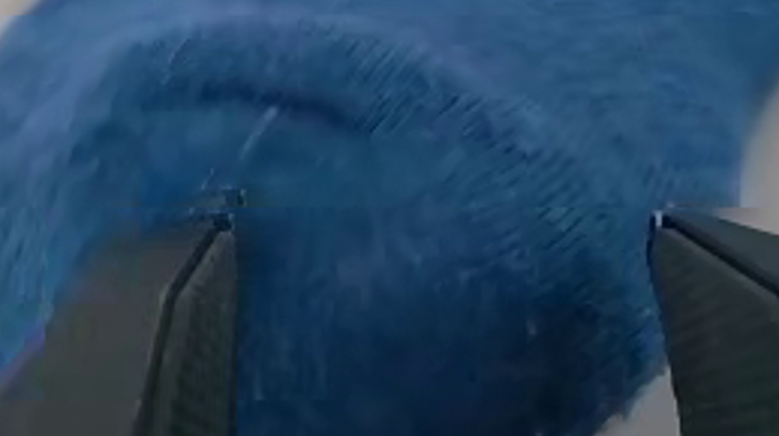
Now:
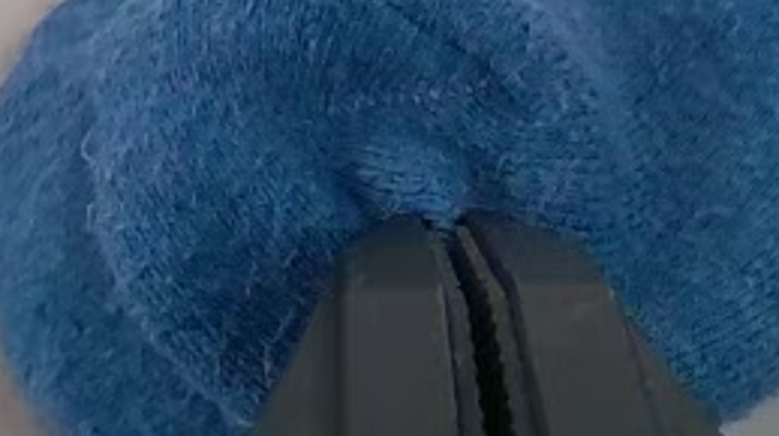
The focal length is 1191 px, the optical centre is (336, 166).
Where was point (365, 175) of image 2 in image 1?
moved
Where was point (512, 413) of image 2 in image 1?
on the gripper
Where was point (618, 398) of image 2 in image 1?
on the gripper
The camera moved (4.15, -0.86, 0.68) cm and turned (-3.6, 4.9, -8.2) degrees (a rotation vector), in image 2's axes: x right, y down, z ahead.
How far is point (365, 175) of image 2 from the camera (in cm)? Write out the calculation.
Match in image 1: it moved, so can't triangulate
Depth ≈ 9.8 cm
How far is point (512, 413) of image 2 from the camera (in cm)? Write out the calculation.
Match in image 1: it moves with the camera, so can't triangulate
Depth ≈ 6.9 cm
